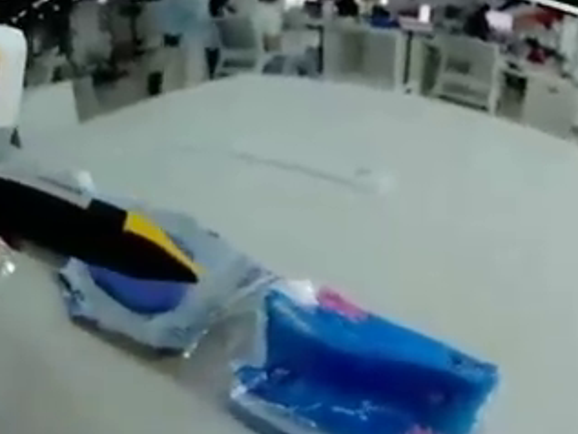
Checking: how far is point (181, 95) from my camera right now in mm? 994 millimetres.
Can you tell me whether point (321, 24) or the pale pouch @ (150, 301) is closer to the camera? The pale pouch @ (150, 301).
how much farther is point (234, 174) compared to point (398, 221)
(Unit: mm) 109 millimetres.
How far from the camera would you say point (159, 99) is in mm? 976 millimetres.
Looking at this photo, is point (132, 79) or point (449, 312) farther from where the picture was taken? Point (132, 79).
